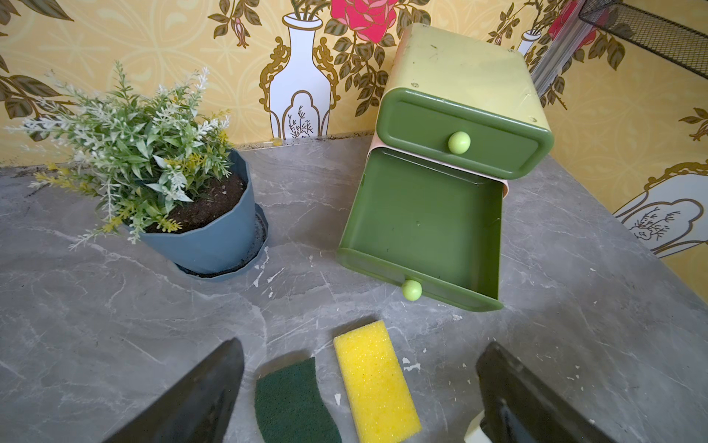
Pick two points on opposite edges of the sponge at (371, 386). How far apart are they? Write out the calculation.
Real size: about 6.9 cm
Edges: (348, 395), (403, 376)
Apparent size = sqrt((403 - 348)^2 + (395 - 376)^2) = 58 px
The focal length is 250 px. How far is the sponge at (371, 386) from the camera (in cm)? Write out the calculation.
Depth = focal length * real size / apparent size = 250 * 6.9 / 58 = 29.7 cm
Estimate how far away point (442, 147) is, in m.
0.305
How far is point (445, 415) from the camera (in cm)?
30.0
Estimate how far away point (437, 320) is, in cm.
36.1
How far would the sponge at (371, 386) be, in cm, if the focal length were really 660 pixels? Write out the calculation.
Depth = focal length * real size / apparent size = 660 * 6.9 / 58 = 78.5 cm
